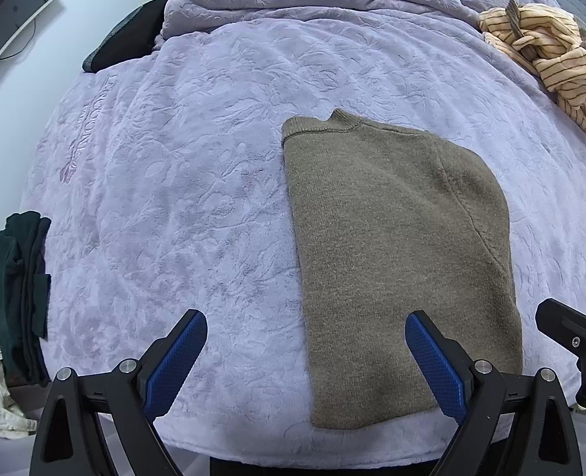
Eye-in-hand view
(1) How far into the scene is the spot at pixel <428, 170>, counting from the camera (millimetres)? Answer in JSON.
Solution: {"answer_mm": 215}
(2) Can you tell how far the spot at pixel <465, 262> is from the camera (millimetres)? Answer in JSON.
Solution: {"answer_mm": 178}
(3) Taking 600 mm as the threshold, is the spot at pixel <91, 215> beyond it from the camera? Answer in JSON.
Solution: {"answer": false}
(4) What's the 3D distance the spot at pixel <465, 262> to the spot at pixel <91, 215> (millimetres)? Answer in JSON.
Solution: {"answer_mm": 447}
(5) From this vantage point, how far off is the spot at pixel <202, 355> (millimetres)? Answer in JSON.
Solution: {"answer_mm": 219}
(6) How far is the spot at pixel <351, 253> from where the picture was taken (millimetres)? Answer in JSON.
Solution: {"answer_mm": 184}
